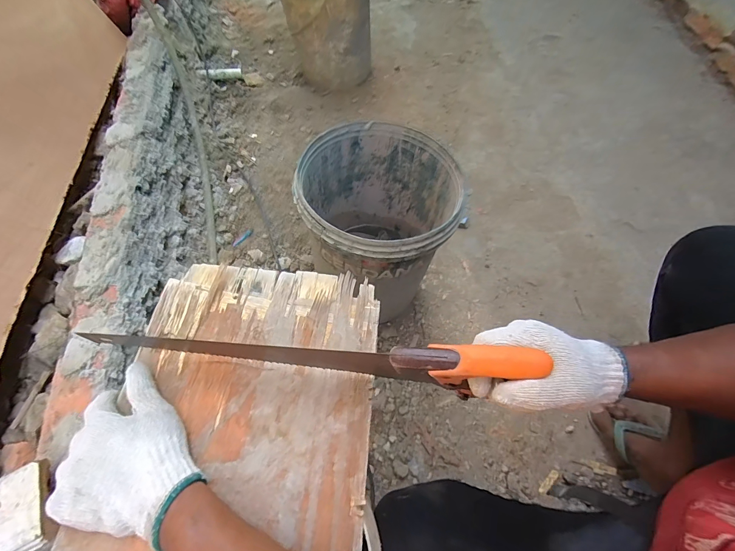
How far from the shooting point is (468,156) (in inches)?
45.34

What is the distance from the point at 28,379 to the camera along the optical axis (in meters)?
0.635

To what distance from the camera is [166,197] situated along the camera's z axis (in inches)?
35.42

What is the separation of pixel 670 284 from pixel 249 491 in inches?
25.72

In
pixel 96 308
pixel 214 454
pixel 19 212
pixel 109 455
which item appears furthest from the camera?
pixel 19 212

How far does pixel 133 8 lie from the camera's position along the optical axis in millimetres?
1174

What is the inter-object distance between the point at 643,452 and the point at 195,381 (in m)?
0.794

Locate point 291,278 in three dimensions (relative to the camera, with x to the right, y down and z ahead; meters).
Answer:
(-0.114, 0.005, 0.515)

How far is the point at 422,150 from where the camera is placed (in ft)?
2.346

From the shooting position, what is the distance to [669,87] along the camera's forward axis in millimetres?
1075

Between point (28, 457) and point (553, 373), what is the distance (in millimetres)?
777

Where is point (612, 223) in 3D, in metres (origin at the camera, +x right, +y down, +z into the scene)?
(0.665, -0.141, 0.928)

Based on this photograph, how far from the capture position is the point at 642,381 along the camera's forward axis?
1.074 feet

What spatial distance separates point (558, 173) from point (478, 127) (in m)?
0.321

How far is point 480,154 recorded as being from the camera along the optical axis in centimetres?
114.3

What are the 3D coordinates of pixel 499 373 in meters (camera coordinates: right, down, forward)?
(0.117, 0.087, 0.304)

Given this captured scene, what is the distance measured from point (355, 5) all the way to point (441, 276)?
3.311 ft

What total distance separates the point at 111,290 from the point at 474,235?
2.918 ft

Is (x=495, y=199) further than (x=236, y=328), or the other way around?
(x=495, y=199)

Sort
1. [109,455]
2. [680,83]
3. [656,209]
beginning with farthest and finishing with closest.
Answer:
[680,83], [656,209], [109,455]

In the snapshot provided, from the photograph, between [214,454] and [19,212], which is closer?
[214,454]

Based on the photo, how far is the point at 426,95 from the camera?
135.0 centimetres

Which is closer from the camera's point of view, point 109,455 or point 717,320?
point 109,455
